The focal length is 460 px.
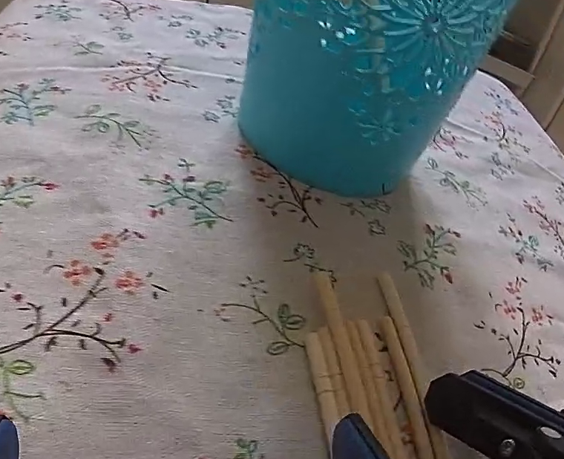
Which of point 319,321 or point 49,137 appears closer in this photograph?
point 319,321

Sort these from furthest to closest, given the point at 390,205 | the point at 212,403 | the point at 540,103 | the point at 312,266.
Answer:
1. the point at 540,103
2. the point at 390,205
3. the point at 312,266
4. the point at 212,403

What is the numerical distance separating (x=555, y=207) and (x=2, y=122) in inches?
14.32

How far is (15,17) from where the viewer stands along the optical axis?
27.2 cm

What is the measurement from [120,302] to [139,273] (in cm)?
1.5

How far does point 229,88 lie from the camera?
26.8cm

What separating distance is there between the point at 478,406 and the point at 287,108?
145 millimetres

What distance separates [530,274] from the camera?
0.236m

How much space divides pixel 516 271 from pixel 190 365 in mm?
189

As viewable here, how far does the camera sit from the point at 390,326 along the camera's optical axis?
0.577 feet

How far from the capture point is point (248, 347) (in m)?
0.151

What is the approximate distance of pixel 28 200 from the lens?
0.543 feet

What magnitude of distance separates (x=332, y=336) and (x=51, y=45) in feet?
0.809

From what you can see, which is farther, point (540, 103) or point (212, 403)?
point (540, 103)

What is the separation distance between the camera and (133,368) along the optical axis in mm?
132

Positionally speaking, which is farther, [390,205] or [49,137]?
[390,205]

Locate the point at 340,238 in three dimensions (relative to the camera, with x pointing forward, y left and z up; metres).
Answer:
(0.204, -0.027, -0.003)

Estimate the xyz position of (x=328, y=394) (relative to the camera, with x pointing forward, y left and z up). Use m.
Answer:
(0.147, -0.017, -0.054)

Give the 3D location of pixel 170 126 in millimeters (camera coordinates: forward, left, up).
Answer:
(225, 55, 53)

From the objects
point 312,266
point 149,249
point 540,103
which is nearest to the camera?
point 149,249

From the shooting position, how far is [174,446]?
0.119 meters

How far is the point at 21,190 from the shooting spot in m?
0.168

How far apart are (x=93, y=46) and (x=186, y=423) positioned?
0.245m
